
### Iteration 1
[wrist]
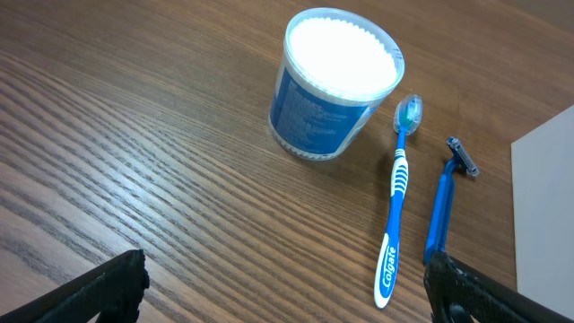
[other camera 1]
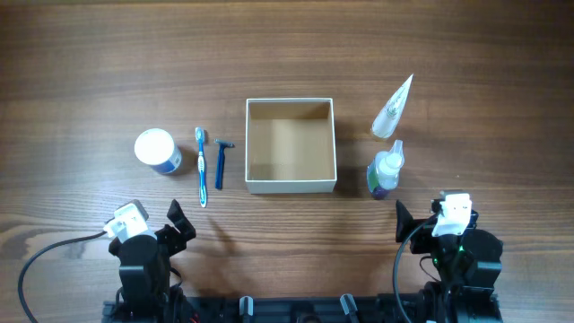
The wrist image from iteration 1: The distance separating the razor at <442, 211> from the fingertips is 7.4 inches.

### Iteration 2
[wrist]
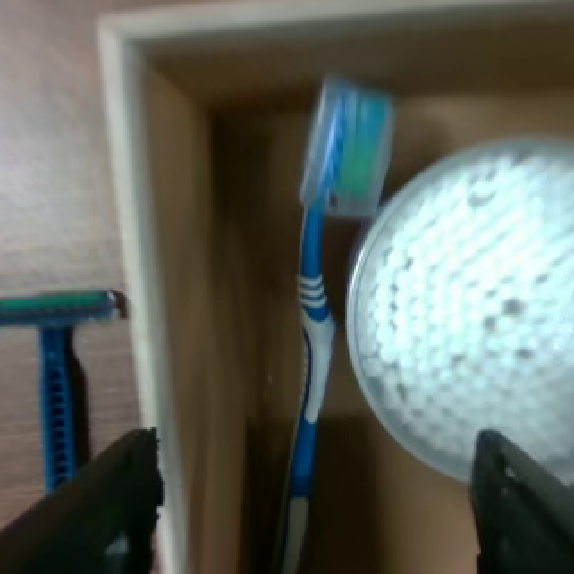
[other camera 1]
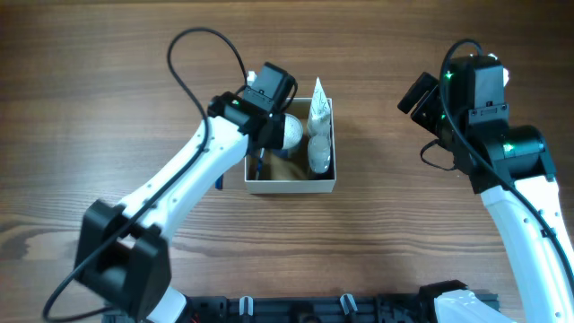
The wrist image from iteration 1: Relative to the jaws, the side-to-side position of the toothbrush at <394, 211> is 3.2 inches right.
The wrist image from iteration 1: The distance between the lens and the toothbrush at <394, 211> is 8.7 inches.
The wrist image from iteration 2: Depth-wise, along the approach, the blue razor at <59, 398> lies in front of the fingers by 4.0 inches.
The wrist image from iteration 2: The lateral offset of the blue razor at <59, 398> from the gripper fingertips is 3.8 inches left.
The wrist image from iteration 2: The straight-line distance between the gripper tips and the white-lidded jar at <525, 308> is 2.6 inches.
